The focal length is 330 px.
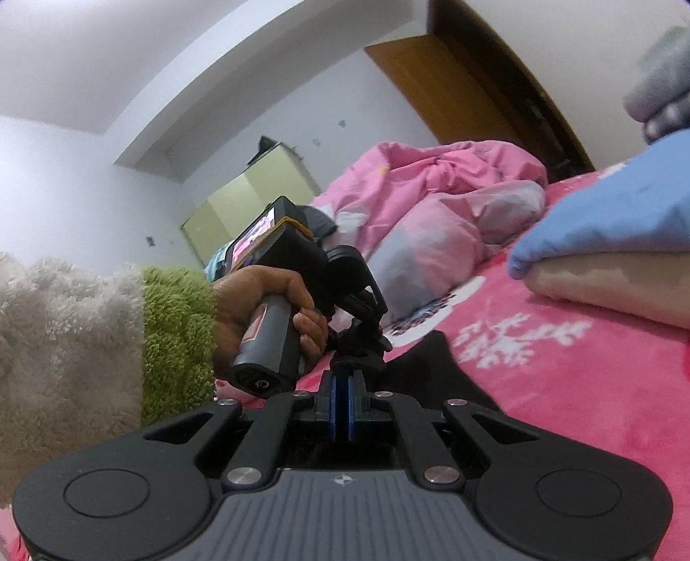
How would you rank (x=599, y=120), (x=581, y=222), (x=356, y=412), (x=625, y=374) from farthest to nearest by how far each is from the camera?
1. (x=599, y=120)
2. (x=581, y=222)
3. (x=625, y=374)
4. (x=356, y=412)

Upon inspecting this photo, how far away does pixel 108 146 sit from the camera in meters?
2.022

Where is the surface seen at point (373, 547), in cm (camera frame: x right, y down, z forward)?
(0.4, 3.9, 3.9)

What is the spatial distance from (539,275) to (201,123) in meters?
3.204

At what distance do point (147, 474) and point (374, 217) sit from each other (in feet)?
2.384

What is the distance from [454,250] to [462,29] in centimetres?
233.1

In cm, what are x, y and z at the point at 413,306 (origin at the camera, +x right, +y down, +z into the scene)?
(11.5, 4.3, 56.8)

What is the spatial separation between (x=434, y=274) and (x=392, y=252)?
83mm

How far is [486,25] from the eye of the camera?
1503mm

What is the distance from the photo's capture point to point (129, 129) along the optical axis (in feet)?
6.489

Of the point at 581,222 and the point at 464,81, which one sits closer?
the point at 581,222

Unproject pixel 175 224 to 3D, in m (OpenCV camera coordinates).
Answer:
(-1.324, -0.448, 2.414)

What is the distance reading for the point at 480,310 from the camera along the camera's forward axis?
38.1cm

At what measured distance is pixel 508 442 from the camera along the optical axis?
70 millimetres

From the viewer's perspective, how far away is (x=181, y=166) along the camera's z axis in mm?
2796

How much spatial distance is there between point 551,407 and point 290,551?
161 millimetres

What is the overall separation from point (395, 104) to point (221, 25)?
1.469 m

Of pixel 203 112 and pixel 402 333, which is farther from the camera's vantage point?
pixel 203 112

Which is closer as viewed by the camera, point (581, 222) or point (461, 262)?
point (581, 222)

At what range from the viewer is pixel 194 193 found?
9.228 ft

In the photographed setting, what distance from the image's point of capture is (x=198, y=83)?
1937 millimetres

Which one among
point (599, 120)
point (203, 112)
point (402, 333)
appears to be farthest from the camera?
point (203, 112)

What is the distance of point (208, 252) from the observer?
2421 mm
